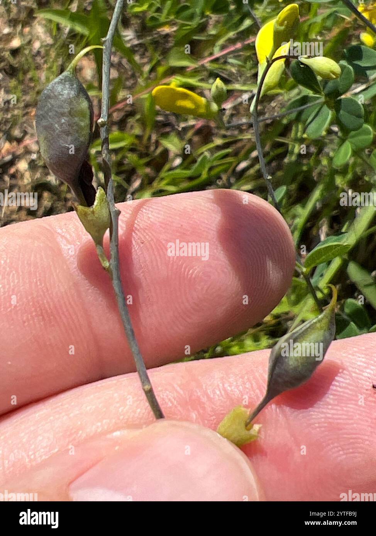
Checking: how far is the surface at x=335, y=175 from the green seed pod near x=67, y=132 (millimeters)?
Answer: ~59 mm
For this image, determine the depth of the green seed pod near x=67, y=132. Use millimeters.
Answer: ~92 mm
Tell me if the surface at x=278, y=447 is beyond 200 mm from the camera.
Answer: no
